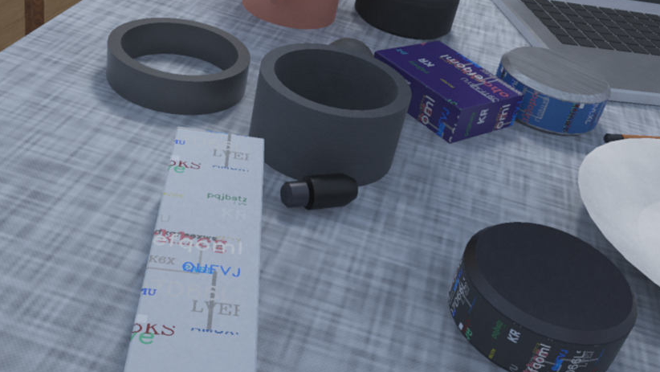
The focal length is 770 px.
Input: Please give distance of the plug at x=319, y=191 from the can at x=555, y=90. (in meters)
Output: Just about 0.222 metres.
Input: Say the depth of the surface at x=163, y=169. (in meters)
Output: The camera is 0.431 metres from the surface at x=163, y=169.
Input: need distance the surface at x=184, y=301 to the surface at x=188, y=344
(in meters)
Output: About 0.022 metres apart.
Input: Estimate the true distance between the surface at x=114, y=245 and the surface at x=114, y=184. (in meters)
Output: Around 0.050 metres.
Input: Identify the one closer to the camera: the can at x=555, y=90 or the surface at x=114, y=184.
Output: The surface at x=114, y=184 is closest.
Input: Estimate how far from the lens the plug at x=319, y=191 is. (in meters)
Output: I'd estimate 0.416 metres.
